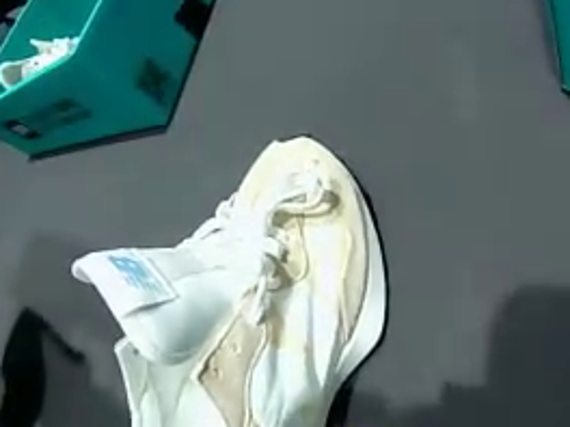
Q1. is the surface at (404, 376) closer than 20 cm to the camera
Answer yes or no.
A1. no

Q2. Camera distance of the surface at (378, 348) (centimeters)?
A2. About 27.6 cm from the camera.

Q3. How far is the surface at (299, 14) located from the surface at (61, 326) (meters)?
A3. They're about 0.434 m apart.

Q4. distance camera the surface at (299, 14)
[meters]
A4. 0.458 m.

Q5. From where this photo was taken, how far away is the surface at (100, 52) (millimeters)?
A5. Looks like 418 mm.

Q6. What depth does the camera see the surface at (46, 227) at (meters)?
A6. I'd say 0.567 m.

